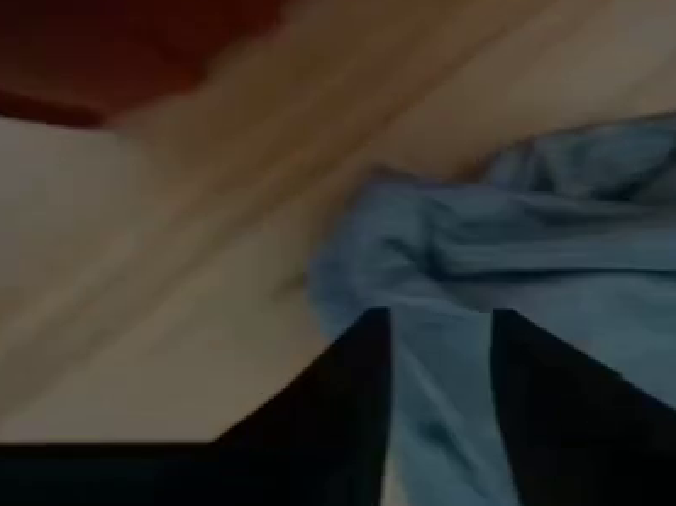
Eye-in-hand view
**depth of pixel (487, 473)**
~166 mm

**Depth-wise, which is further back, pixel (232, 65) or pixel (543, 381)?**
pixel (232, 65)

**Tell me the distance from the viewpoint to pixel (149, 212).**
~186 mm

